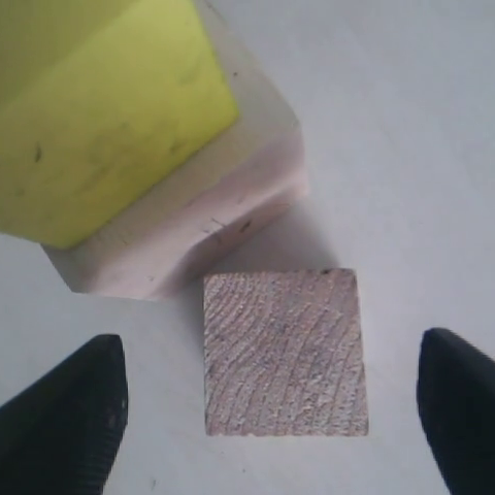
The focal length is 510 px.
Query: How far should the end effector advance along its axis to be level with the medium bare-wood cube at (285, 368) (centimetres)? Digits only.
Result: 2.9
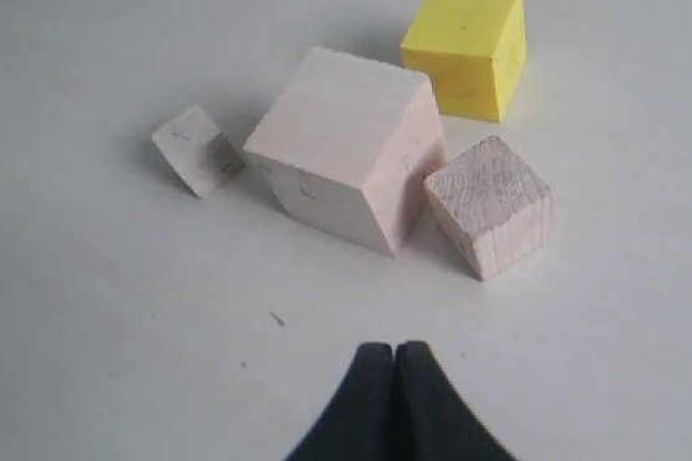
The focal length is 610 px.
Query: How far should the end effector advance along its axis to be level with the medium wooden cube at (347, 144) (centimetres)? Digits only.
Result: 21.9
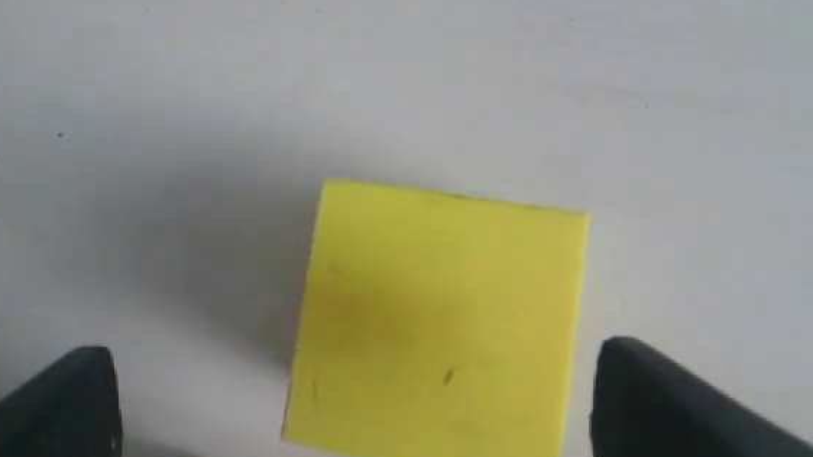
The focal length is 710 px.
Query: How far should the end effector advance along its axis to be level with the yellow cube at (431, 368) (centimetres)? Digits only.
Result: 3.1
